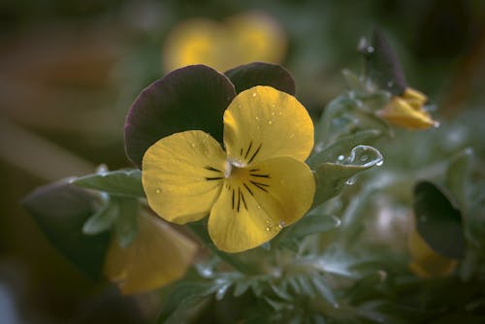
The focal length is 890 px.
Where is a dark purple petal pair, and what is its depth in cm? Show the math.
Pixel: (192, 103)
Endpoints: (124, 130), (279, 66)
Span in pixels = √((279 − 124)² + (130 − 66)²) = 168 px
True span ≈ 3.1 cm
Depth = focal length × true span ÷ span in pixels = 890 × 3.1 ÷ 168 = 16.4 cm
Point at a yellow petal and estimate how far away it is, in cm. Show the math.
Pixel: (260, 203)
Endpoints: (211, 238), (308, 168)
Span in pixels = √((308 − 211)² + (238 − 168)²) = 120 px
True span ≈ 2.2 cm
Depth = focal length × true span ÷ span in pixels = 890 × 2.2 ÷ 120 = 16.3 cm
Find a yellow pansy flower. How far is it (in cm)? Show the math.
Pixel: (237, 172)
Endpoints: (155, 210), (312, 135)
Span in pixels = √((312 − 155)² + (210 − 135)²) = 174 px
True span ≈ 3.2 cm
Depth = focal length × true span ÷ span in pixels = 890 × 3.2 ÷ 174 = 16.4 cm
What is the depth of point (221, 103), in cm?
16.7
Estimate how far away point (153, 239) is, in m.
0.203
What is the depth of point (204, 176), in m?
0.165
